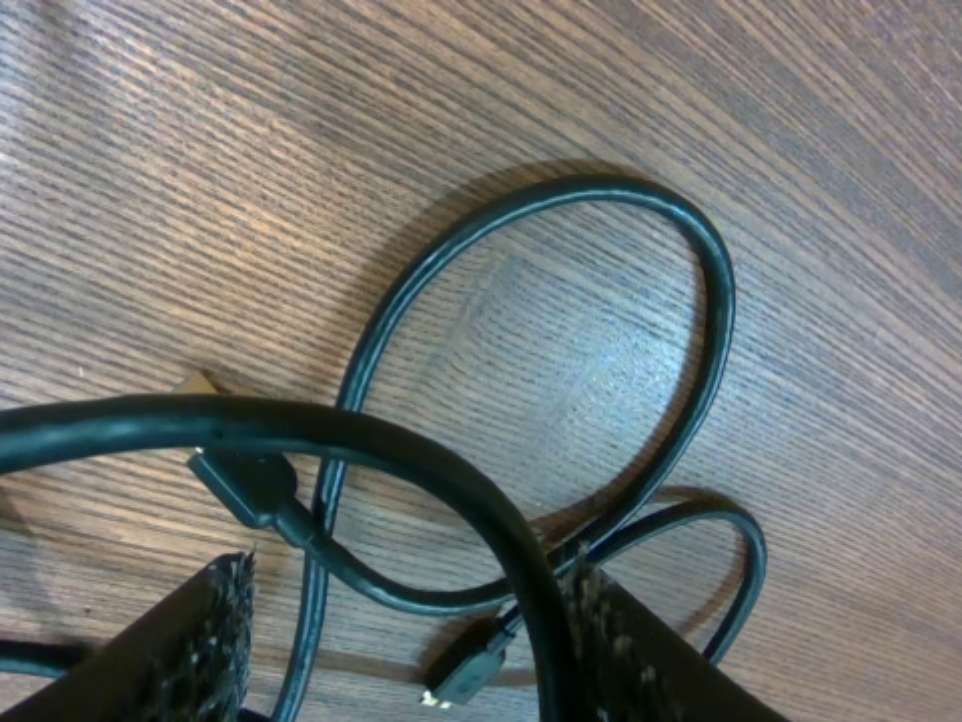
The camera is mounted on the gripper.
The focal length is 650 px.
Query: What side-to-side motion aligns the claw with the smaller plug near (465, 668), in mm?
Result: Roughly 15 millimetres to the right for the smaller plug near (465, 668).
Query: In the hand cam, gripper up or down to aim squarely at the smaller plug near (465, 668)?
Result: Shift down.
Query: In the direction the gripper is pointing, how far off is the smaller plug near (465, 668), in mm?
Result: About 58 millimetres, forward only.
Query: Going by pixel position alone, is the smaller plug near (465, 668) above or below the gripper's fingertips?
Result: In the picture, the smaller plug near (465, 668) is below the gripper's fingertips.
